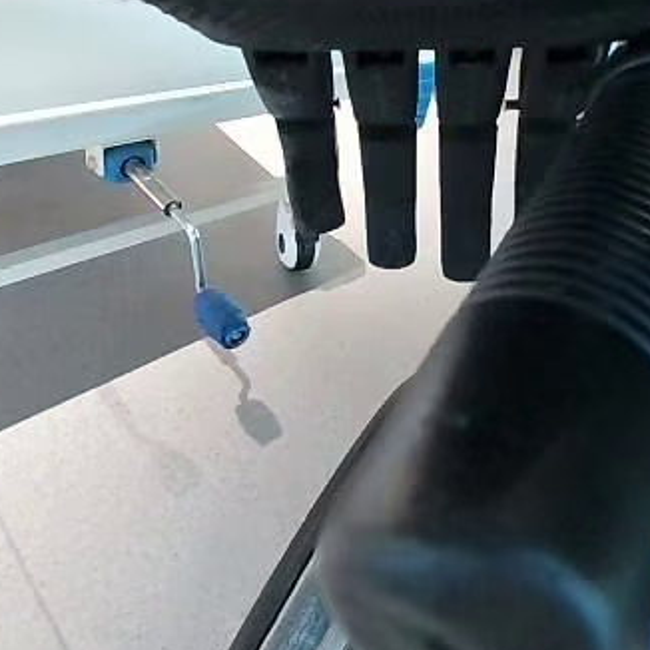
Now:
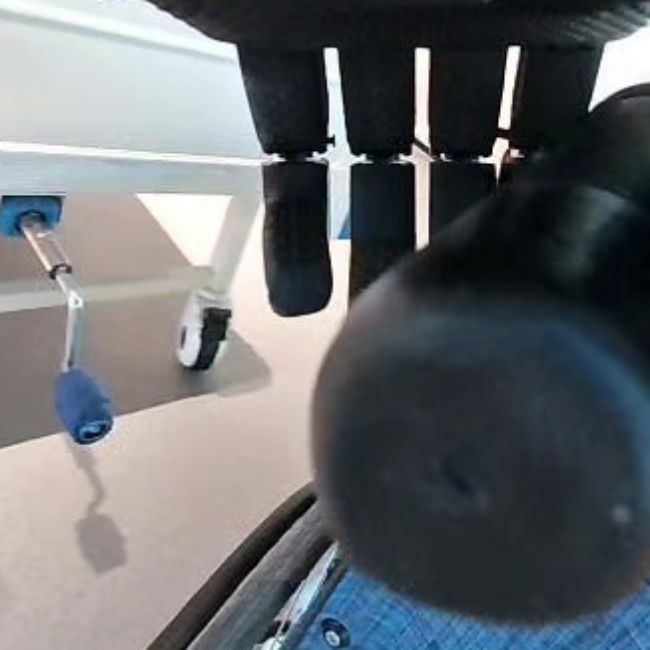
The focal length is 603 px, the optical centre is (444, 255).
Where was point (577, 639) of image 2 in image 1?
out of view
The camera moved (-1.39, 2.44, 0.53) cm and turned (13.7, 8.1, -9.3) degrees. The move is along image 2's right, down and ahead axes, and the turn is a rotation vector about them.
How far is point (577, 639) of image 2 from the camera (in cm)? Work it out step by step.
In image 1: out of view, so can't triangulate
Depth ≈ 23.3 cm
